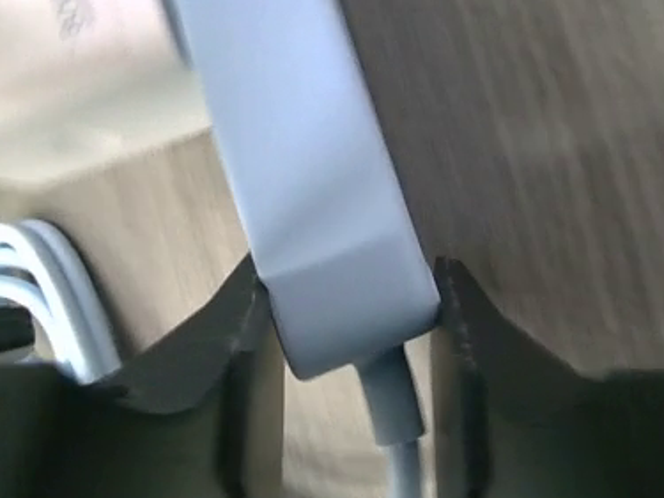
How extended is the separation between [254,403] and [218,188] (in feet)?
0.351

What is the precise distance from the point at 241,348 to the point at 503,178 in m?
0.073

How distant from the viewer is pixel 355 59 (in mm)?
115

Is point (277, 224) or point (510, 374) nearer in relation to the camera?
point (510, 374)

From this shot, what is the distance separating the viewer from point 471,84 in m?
0.141

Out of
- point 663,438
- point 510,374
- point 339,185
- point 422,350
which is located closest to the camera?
point 663,438

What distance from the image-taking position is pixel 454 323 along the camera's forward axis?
0.105m

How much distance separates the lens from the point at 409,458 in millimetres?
131

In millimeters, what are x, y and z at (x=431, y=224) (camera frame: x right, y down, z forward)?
(22, -6, 153)

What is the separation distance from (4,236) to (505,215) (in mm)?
173

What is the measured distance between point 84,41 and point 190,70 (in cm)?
1.8

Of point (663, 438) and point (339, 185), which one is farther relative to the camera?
point (339, 185)

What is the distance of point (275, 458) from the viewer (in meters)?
0.114

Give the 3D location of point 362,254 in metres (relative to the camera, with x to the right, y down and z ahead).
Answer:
(0.005, 0.001, 0.113)

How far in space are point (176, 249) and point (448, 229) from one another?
0.090m

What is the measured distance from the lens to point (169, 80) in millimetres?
124

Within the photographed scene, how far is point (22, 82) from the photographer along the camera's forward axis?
121mm

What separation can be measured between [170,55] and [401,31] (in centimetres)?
5.4

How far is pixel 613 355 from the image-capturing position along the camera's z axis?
13.4 cm

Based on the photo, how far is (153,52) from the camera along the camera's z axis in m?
0.118

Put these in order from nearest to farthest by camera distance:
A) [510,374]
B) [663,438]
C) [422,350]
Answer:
[663,438]
[510,374]
[422,350]

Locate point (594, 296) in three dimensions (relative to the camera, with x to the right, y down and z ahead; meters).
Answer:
(0.051, 0.009, 0.134)

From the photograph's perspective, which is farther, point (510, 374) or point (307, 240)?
point (307, 240)
